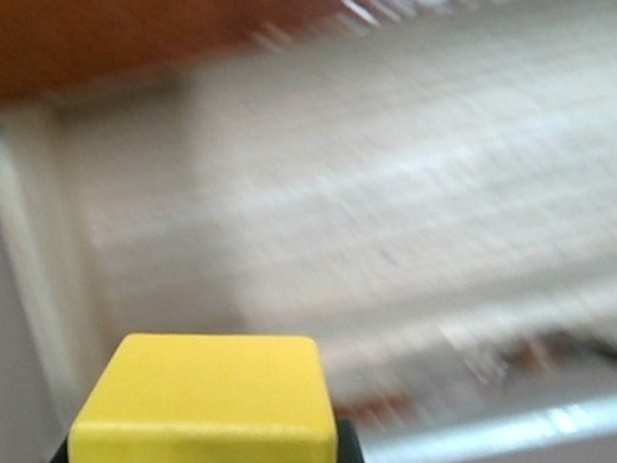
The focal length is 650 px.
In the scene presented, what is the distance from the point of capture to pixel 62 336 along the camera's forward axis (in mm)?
213

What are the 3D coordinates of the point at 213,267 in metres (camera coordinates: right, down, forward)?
(-0.038, 0.014, 0.259)

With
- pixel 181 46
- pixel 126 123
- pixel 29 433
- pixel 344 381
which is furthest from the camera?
pixel 29 433

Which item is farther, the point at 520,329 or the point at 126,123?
the point at 126,123

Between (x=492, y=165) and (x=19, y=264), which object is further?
(x=492, y=165)

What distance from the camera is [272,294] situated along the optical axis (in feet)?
0.860

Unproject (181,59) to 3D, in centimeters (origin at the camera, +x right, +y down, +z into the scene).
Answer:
(-3.2, -4.4, 16.2)

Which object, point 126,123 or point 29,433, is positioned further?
point 29,433

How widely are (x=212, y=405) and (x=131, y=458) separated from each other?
0.71 inches

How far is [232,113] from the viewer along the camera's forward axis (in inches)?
9.83

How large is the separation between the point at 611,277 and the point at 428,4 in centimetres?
14.0

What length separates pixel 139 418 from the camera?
0.392 ft

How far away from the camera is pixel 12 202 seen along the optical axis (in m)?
0.206

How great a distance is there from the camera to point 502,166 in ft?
0.839

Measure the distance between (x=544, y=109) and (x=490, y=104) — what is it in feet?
0.067

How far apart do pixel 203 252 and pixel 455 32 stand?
0.128 metres

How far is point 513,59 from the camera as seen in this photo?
24.9cm

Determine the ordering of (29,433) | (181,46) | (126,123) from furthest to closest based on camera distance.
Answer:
(29,433), (126,123), (181,46)

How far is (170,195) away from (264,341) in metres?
0.111

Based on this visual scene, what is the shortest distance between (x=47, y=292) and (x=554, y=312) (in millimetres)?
174

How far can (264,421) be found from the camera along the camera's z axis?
120 millimetres

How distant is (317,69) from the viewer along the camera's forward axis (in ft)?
0.813

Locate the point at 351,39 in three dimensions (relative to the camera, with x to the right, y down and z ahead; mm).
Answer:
(16, -73, 246)
